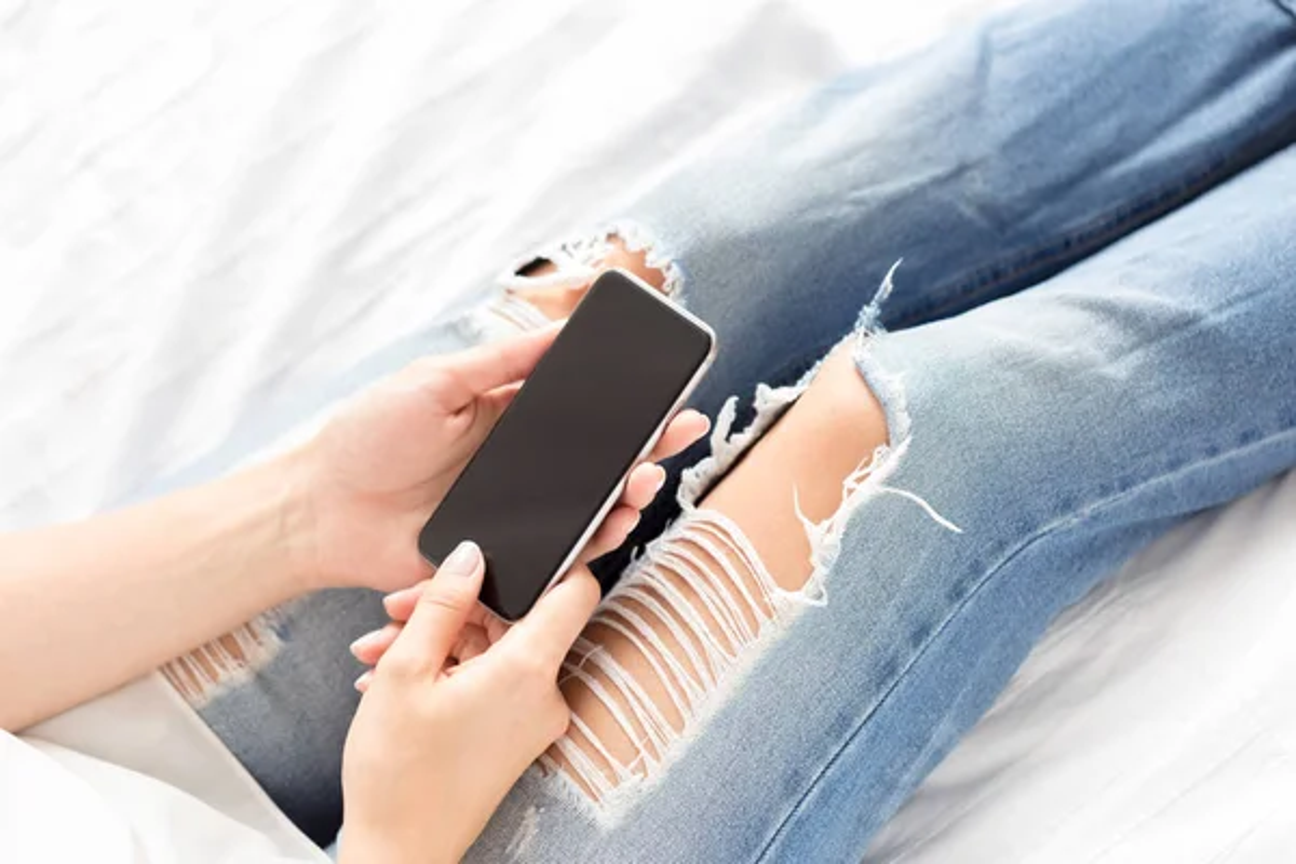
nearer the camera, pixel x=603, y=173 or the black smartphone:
black smartphone
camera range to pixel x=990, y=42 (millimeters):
825
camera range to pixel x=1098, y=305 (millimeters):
730
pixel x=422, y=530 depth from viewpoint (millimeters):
731
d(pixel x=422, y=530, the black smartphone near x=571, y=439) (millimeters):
69
